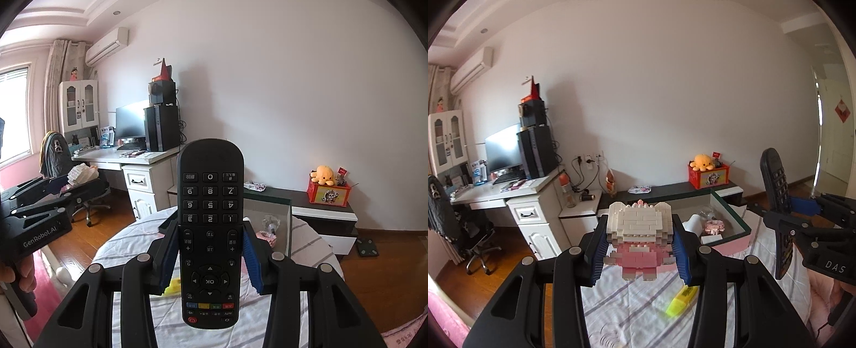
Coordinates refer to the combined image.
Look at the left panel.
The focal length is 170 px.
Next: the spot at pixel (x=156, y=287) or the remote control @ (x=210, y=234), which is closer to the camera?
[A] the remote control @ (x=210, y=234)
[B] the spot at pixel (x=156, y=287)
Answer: B
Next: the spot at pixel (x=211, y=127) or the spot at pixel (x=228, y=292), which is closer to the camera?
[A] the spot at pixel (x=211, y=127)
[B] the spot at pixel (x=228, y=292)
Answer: B
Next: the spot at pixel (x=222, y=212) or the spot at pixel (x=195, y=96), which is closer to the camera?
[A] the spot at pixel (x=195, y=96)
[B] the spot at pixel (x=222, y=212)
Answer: B
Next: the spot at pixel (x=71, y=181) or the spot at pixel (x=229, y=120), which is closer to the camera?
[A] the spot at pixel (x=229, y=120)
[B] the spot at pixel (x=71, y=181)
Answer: B
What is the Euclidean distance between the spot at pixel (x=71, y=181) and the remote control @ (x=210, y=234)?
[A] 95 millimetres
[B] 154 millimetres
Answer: B
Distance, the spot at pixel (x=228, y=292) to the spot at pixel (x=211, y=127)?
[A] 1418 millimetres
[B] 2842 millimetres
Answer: A
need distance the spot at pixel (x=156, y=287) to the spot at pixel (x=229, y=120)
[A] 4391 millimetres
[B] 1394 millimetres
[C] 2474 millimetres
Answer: B
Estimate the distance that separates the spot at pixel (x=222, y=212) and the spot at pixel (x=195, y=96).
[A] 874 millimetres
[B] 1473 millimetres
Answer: B
